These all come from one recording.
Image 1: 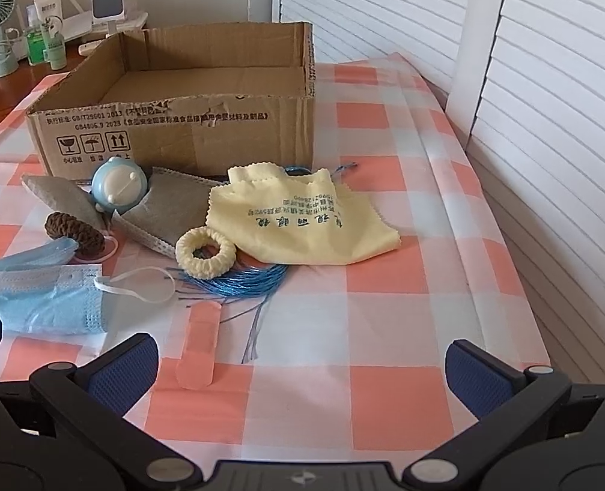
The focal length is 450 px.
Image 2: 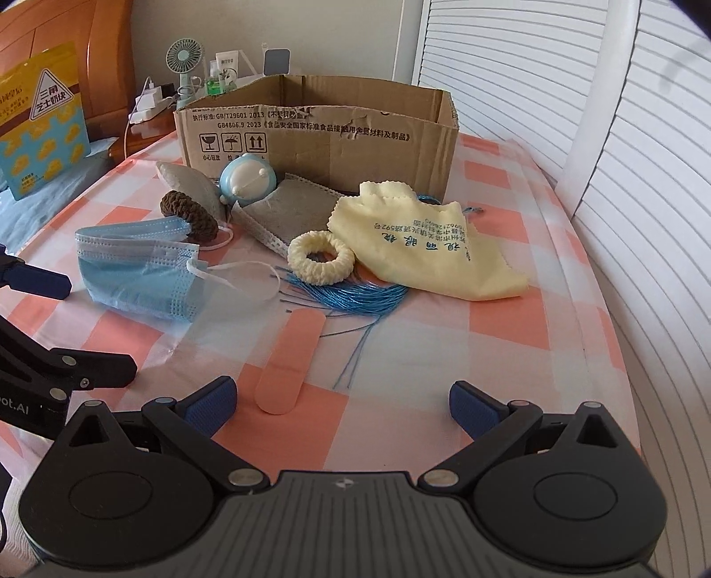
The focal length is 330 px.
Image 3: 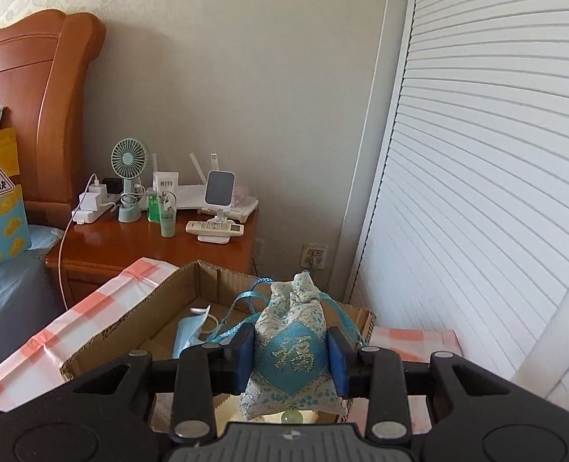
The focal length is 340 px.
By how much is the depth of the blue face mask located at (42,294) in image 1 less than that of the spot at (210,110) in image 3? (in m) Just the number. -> 0.644
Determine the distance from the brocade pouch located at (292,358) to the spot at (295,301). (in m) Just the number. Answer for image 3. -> 0.031
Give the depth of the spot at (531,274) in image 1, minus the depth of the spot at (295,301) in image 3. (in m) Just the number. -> 0.292
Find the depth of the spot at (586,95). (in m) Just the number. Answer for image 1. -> 0.319
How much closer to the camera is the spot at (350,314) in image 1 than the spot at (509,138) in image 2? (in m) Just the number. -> 0.217
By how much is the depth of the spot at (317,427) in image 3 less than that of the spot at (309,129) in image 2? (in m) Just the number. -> 0.174
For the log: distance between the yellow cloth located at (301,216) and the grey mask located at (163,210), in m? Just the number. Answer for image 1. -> 0.103
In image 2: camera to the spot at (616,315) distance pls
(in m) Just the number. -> 0.285
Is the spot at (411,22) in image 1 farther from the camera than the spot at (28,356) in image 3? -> Yes
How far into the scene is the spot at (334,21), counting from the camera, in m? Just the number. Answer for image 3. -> 0.777
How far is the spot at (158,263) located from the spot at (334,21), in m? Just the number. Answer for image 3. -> 0.754
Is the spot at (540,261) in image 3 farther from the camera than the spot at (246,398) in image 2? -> Yes
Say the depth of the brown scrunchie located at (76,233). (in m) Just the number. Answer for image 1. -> 0.274
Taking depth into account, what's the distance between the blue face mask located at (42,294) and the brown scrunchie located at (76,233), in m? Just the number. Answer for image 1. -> 0.052
